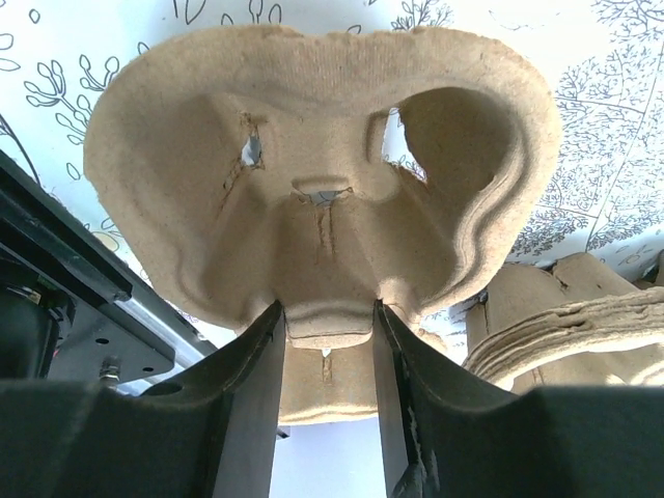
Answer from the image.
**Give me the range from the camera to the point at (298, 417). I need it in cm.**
17.5 centimeters

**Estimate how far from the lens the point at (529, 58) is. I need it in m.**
0.125 meters

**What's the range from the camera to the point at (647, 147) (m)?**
0.165 meters

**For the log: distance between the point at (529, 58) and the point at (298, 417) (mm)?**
159 millimeters

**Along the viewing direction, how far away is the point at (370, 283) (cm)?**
14.7 centimeters

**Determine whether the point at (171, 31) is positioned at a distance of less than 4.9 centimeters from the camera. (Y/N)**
N

